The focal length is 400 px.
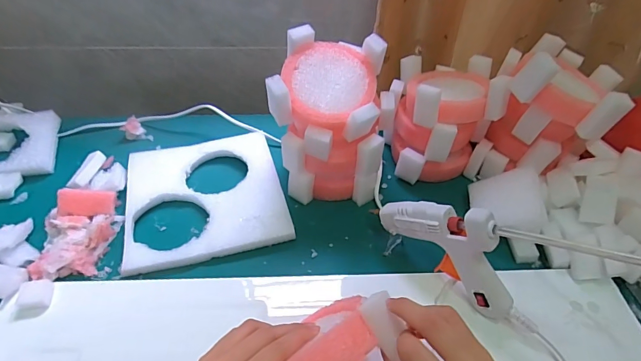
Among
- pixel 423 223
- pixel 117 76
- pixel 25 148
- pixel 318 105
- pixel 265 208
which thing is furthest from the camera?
pixel 117 76

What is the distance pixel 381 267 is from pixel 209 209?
0.203 metres

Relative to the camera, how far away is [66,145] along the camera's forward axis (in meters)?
0.541

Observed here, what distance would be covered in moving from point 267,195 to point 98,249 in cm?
18.5

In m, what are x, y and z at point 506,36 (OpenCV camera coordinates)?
(0.251, -0.194, 0.543)

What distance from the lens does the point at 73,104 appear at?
711mm

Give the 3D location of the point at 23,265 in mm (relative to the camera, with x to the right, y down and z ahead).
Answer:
(-296, 85, 403)

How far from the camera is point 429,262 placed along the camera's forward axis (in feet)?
1.391

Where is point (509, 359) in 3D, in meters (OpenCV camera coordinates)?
(0.168, 0.159, 0.359)

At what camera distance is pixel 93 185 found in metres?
0.476

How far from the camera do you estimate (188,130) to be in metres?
0.571

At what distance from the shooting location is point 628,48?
59.1 centimetres

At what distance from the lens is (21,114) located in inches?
21.50

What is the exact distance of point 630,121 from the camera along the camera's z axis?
492mm

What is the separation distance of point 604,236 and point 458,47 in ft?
1.022

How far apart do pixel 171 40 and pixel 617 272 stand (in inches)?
27.33

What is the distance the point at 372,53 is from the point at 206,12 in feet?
1.150

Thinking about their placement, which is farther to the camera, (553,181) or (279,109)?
(553,181)

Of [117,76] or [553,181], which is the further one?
[117,76]

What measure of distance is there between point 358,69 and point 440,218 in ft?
0.596

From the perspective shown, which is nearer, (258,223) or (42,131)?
(258,223)

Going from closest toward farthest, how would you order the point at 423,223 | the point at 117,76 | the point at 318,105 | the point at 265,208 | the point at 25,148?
the point at 423,223 → the point at 318,105 → the point at 265,208 → the point at 25,148 → the point at 117,76

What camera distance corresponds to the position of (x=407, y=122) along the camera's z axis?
493mm
